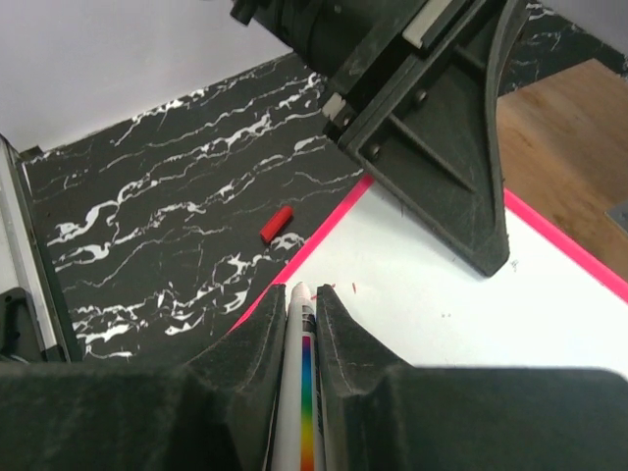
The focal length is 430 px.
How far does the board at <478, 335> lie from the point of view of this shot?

179 mm

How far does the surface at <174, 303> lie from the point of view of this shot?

379 mm

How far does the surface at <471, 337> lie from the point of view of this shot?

180 mm

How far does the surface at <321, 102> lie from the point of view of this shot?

177 mm

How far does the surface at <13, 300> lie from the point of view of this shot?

379 mm

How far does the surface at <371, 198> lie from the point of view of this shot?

205 mm

